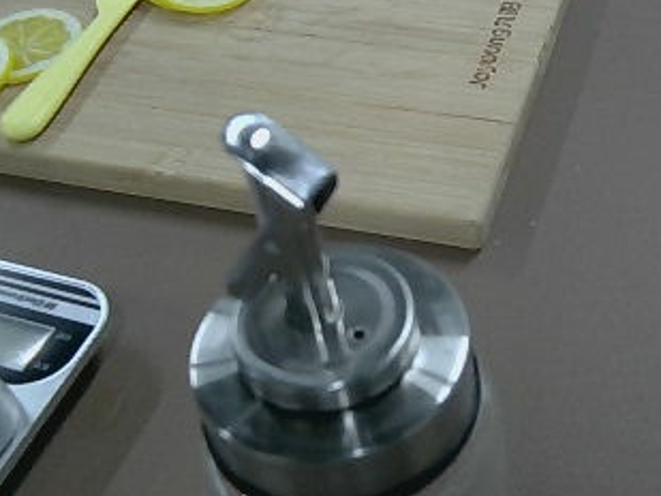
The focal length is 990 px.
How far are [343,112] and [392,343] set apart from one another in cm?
30.1

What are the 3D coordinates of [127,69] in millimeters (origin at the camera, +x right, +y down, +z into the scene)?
(-98, -87, 504)

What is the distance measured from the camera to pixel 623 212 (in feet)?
1.348

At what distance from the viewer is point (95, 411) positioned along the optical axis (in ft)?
1.261

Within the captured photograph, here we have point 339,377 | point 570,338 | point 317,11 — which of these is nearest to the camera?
point 339,377

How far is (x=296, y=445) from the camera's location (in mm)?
166

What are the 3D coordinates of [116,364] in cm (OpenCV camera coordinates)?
(-8.2, 4.6, 39.8)

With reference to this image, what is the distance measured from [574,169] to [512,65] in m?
0.064

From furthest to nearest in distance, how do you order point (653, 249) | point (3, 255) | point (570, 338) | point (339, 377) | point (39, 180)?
1. point (39, 180)
2. point (3, 255)
3. point (653, 249)
4. point (570, 338)
5. point (339, 377)

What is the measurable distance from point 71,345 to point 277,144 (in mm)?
250

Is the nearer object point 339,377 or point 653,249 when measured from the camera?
point 339,377

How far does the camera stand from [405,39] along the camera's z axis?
1.604ft

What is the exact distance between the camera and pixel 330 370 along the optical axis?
166mm

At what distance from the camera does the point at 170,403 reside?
381 mm

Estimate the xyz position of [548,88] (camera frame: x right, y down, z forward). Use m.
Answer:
(0.106, -0.078, 0.473)

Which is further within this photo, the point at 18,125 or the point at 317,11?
the point at 317,11

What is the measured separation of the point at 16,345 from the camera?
0.385m

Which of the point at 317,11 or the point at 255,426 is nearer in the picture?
the point at 255,426

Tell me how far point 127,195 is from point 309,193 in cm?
32.9

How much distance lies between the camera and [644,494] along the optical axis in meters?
0.321

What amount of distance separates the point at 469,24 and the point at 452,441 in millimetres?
352

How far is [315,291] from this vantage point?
167 millimetres

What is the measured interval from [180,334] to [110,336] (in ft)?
0.094
